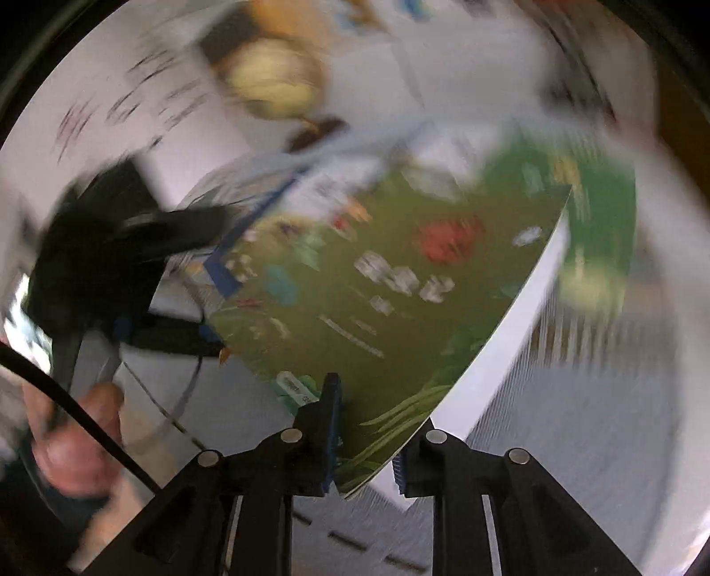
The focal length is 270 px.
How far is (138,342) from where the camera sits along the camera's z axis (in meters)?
0.147

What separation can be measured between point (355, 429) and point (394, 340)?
44mm

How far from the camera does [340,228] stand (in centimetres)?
18.1

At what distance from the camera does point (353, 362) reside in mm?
124

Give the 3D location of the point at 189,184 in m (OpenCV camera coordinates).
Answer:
(-1.142, -0.873, 1.441)

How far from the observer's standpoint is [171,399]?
24.4cm

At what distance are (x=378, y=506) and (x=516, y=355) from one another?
4.65 inches

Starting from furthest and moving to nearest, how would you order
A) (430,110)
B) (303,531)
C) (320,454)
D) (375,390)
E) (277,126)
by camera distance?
(277,126) → (430,110) → (303,531) → (375,390) → (320,454)

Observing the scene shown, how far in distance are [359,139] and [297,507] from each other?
0.461 meters

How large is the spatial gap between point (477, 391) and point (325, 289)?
0.105 m

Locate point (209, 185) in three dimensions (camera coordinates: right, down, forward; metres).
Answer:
(-0.423, -0.367, 0.634)

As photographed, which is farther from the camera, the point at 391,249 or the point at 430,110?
the point at 430,110

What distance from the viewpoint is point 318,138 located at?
1.455 feet

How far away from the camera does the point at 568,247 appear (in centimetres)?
15.4

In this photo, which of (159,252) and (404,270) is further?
(404,270)

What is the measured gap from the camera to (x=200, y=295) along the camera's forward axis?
1.035 feet

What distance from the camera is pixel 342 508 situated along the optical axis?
133 millimetres

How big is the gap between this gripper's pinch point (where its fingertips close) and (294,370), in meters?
0.035

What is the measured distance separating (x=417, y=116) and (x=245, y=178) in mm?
365

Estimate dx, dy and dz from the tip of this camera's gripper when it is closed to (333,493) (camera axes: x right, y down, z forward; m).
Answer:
(-0.016, 0.073, 0.011)

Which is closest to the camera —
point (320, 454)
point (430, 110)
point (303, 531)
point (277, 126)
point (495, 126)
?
point (320, 454)

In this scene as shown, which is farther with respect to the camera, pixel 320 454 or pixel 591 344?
pixel 591 344

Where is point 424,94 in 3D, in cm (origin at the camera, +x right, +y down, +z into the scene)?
(13.3, -43.9, 40.2)

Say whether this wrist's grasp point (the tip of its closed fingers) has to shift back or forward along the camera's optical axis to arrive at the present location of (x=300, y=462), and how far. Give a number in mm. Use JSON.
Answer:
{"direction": "back", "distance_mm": 58}

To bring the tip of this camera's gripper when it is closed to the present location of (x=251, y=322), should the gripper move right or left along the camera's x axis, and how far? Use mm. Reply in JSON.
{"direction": "left", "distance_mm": 72}

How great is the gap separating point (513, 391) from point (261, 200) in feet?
1.316

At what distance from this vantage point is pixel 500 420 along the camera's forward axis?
0.414 feet
